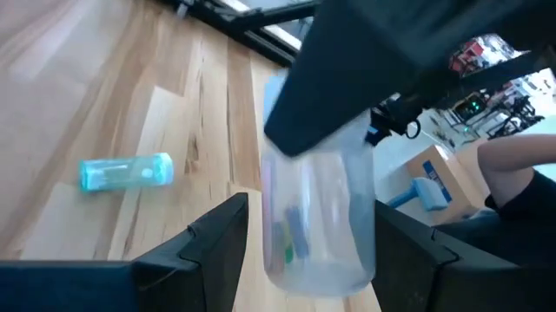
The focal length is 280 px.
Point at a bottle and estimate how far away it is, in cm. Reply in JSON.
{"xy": [107, 174], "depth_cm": 20.6}
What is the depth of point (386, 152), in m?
3.051
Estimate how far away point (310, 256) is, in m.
0.084
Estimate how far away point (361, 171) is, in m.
0.087
